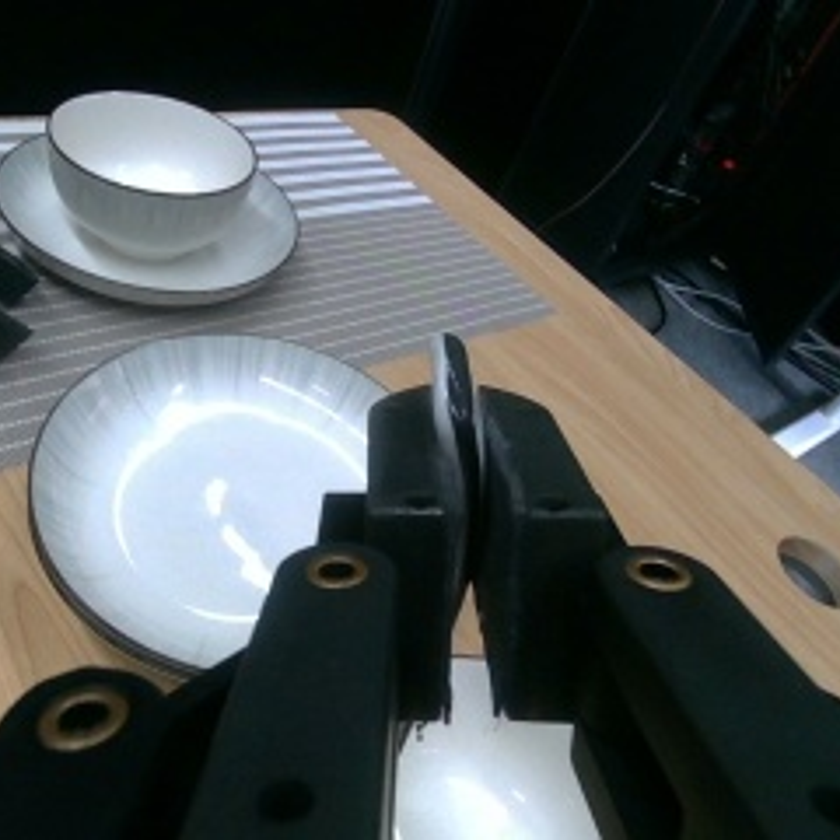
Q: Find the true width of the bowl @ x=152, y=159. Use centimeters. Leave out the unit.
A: 11.1
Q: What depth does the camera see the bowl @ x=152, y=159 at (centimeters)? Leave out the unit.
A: 47.3
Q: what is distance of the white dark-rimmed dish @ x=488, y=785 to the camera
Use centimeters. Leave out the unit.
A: 24.0
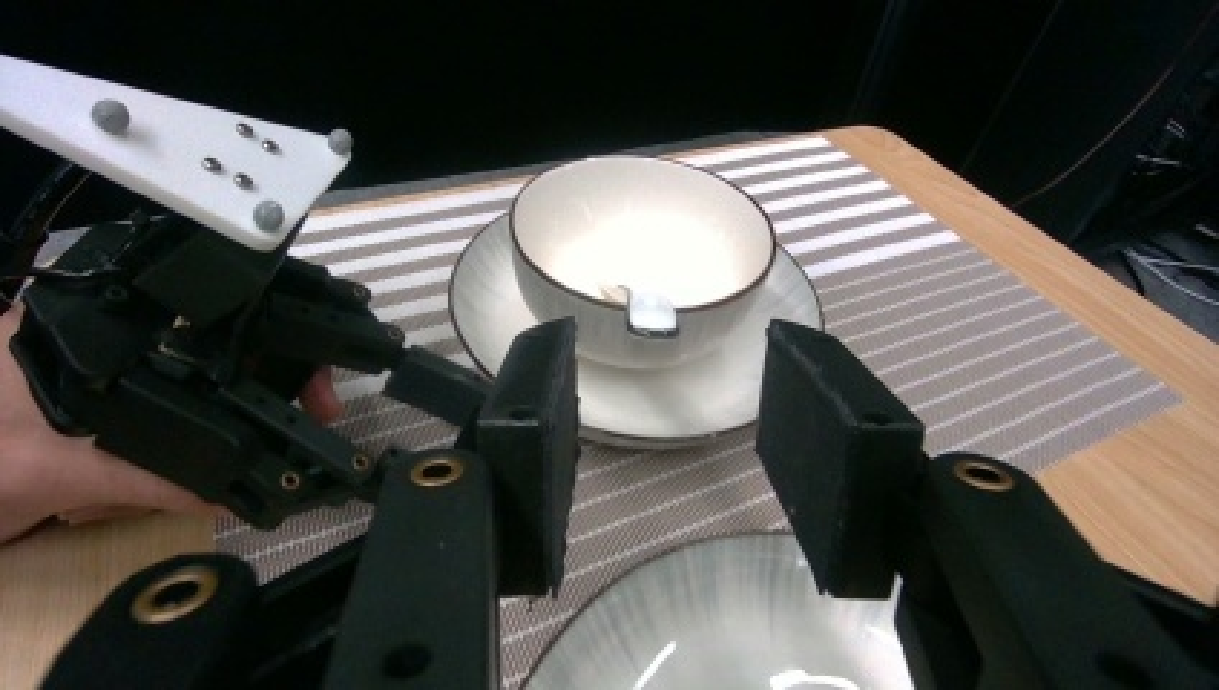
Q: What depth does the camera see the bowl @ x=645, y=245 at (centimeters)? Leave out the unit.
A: 32.0
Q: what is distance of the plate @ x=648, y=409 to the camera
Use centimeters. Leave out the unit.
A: 28.0
